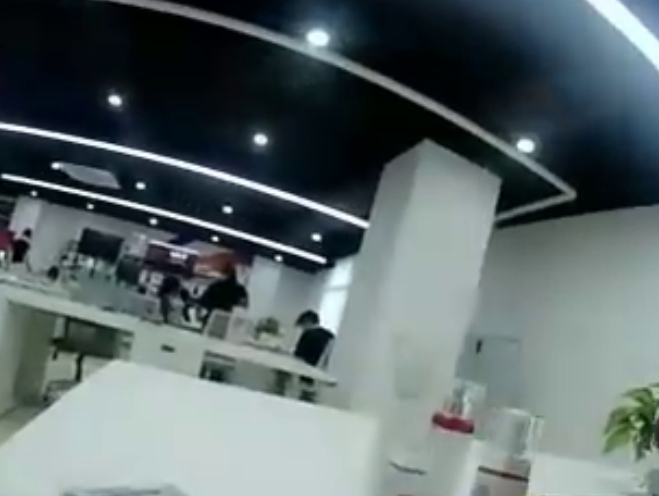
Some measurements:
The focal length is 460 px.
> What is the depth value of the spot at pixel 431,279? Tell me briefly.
Roughly 3.00 metres from the viewpoint.
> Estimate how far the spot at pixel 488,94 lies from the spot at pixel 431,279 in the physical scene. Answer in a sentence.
My estimate is 1.29 metres.
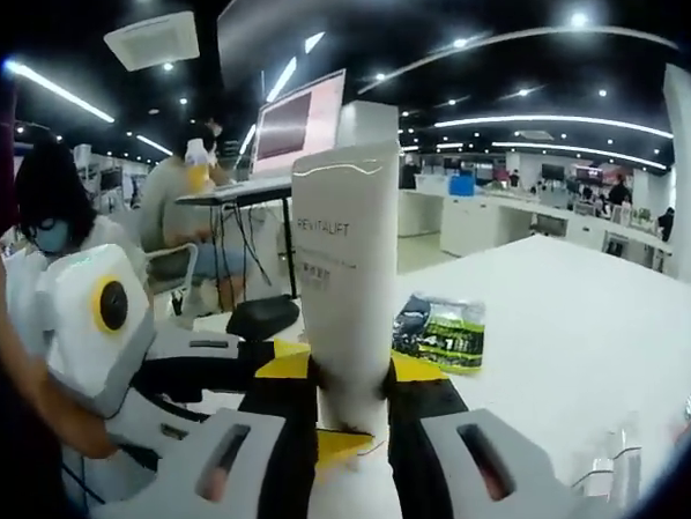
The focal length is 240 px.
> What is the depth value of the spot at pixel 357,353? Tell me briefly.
Roughly 0.09 metres from the viewpoint.
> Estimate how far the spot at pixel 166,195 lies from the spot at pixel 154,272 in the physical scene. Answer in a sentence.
My estimate is 0.38 metres.
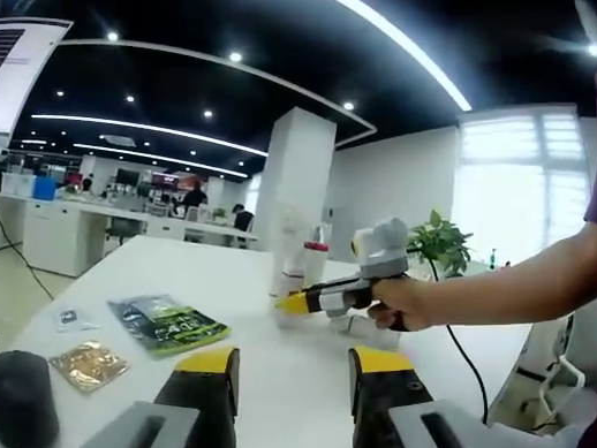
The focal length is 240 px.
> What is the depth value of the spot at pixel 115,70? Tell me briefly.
Roughly 2.21 metres from the viewpoint.
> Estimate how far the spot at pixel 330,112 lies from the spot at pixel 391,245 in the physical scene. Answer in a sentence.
My estimate is 3.37 metres.
